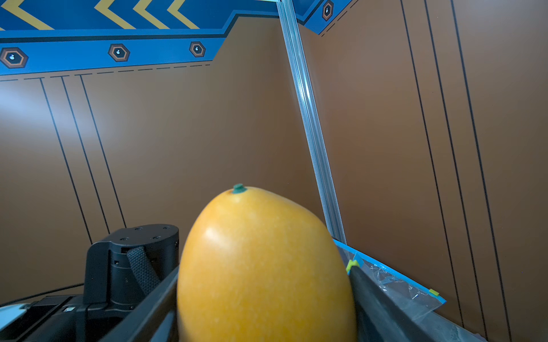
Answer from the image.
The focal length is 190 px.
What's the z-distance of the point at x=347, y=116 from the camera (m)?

0.587 meters

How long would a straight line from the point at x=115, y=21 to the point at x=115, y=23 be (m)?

0.005 meters

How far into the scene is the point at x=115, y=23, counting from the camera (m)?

0.492 meters

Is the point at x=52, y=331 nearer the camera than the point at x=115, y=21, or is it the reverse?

The point at x=52, y=331

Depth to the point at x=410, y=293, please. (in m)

0.404 meters

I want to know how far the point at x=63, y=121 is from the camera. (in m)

0.445 meters

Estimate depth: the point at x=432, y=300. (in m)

0.374 meters

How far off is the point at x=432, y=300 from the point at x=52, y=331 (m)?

0.554 meters

